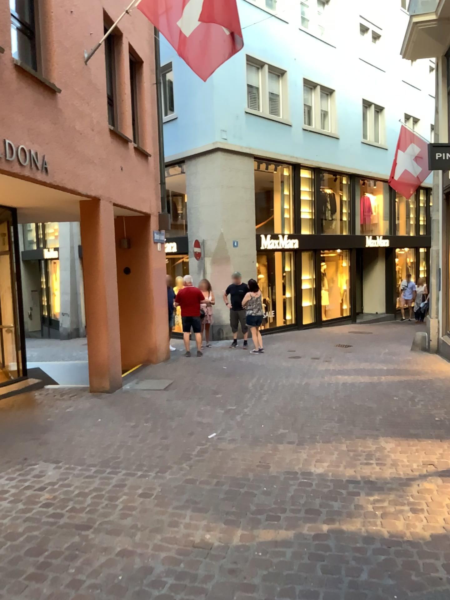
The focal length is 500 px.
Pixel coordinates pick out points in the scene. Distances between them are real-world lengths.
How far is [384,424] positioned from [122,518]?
2.90 meters

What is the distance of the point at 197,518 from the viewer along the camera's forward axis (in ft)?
9.54

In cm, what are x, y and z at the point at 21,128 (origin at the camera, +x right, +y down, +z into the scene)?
(-188, -152, 464)

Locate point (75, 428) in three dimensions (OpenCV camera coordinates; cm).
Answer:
(-141, 128, 473)

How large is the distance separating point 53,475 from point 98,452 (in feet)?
1.93

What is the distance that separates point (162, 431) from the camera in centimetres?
476

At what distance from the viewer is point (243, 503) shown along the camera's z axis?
3111mm

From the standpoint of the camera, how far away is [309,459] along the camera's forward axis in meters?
3.94

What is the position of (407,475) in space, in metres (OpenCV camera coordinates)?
(1.29, 1.28, 3.52)

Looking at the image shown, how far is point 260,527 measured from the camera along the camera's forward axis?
2.79m

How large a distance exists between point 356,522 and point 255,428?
2.06m

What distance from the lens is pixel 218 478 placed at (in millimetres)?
3562

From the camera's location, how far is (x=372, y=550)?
2.50 m

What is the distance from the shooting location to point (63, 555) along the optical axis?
245 centimetres

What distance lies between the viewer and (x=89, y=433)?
4.61m
